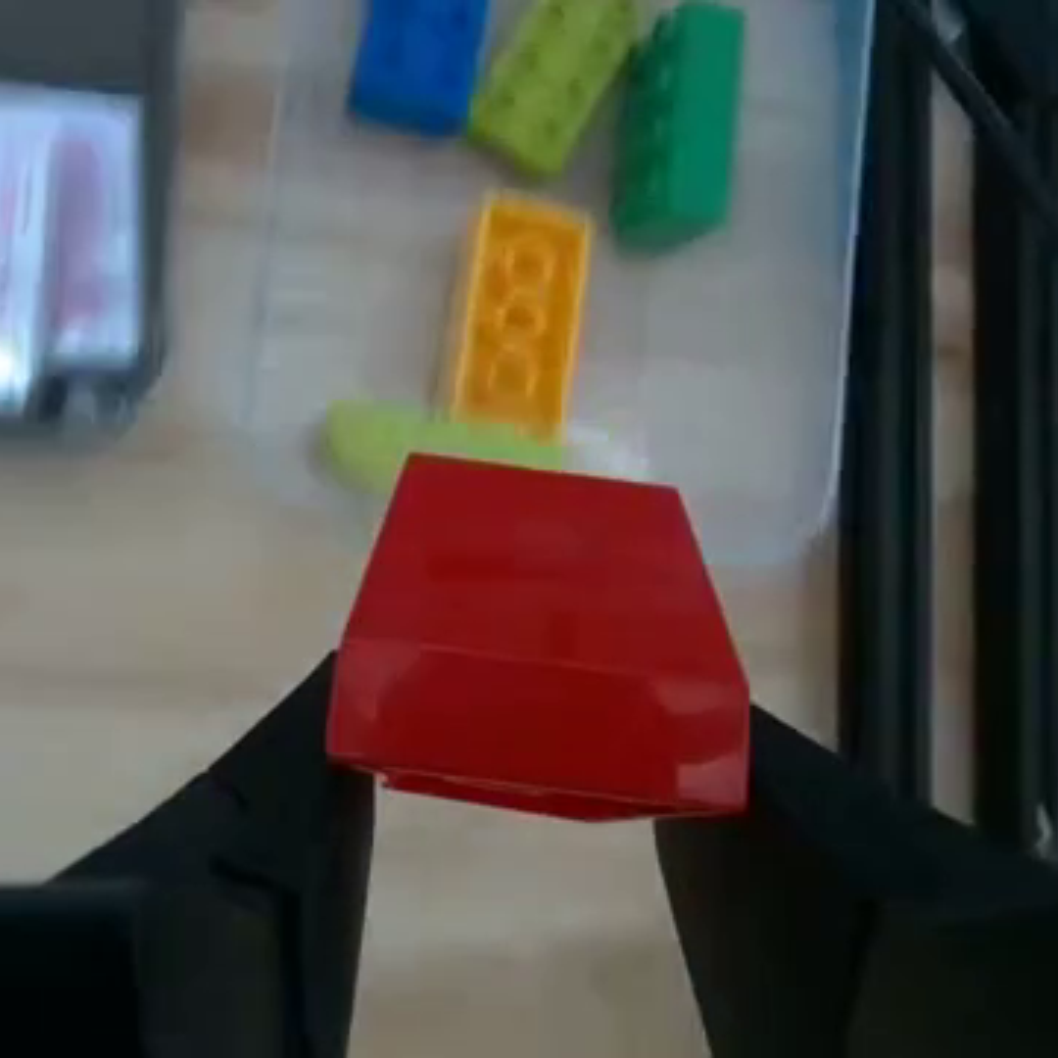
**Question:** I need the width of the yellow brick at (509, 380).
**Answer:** 0.034 meters

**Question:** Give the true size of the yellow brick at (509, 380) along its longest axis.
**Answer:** 0.061 meters

